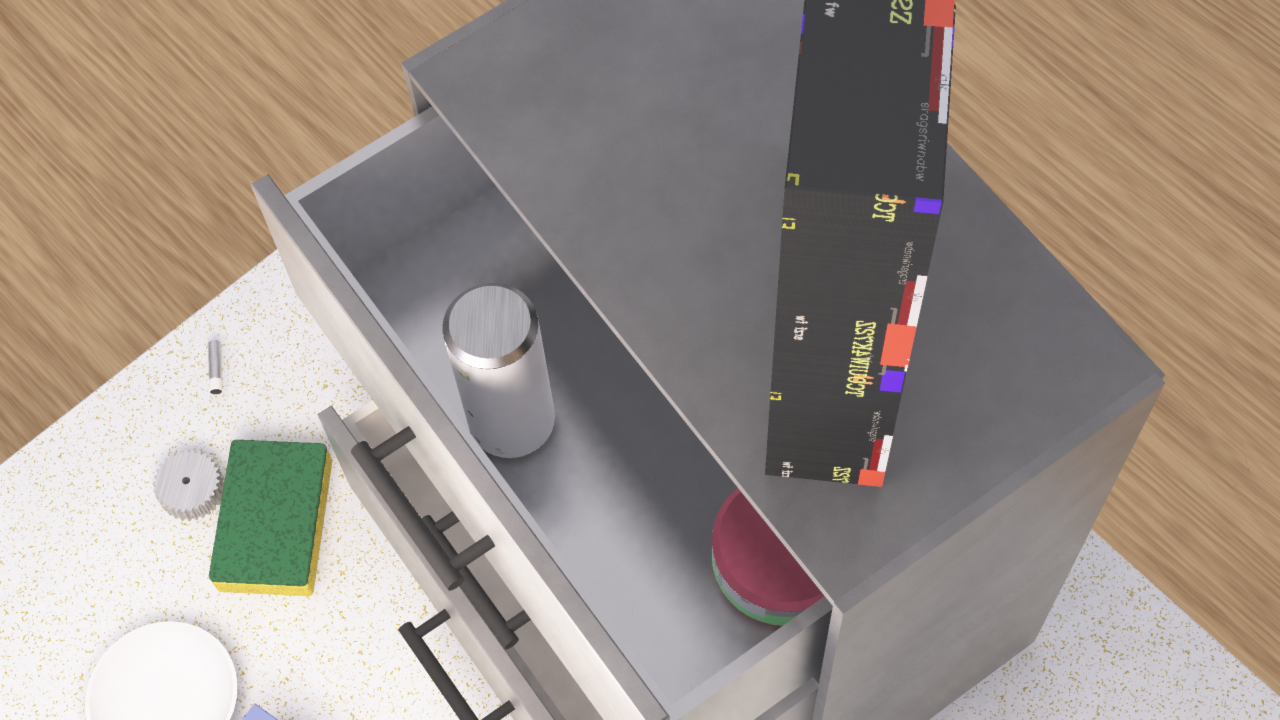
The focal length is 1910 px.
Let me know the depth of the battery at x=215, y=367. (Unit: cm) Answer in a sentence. The camera is separated from the battery at x=215, y=367 by 152.5 centimeters.
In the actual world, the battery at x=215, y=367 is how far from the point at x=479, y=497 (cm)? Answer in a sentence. The real-world distance between the battery at x=215, y=367 and the point at x=479, y=497 is approximately 58.1 centimeters.
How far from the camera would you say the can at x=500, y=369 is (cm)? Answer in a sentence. The z-distance from the camera to the can at x=500, y=369 is 104.6 centimeters.
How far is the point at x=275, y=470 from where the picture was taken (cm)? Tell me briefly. The depth of the point at x=275, y=470 is 146.3 centimeters.
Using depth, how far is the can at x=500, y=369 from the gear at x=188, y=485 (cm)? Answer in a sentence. The segment joining the can at x=500, y=369 and the gear at x=188, y=485 has a length of 51.2 centimeters.
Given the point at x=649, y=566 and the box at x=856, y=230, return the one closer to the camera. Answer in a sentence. Out of the point at x=649, y=566 and the box at x=856, y=230, closest to the camera is the box at x=856, y=230.
